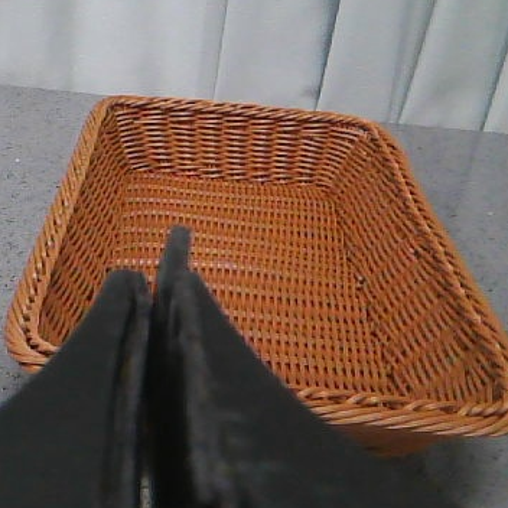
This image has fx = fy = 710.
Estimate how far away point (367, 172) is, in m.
0.553
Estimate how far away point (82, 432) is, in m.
0.068
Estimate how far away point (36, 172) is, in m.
0.607
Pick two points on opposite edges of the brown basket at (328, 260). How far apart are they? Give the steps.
Actual size: about 25.0 cm
Edge pixels: (51, 209), (494, 315)
Apparent size = sqrt((494 - 51)^2 + (315 - 209)^2) = 456 px
